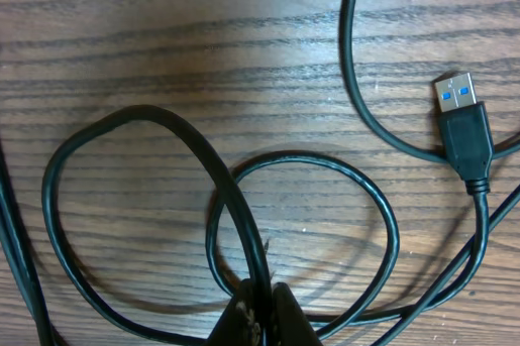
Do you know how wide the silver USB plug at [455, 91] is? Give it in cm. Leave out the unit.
1.3
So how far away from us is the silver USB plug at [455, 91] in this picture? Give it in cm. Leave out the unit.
13.0
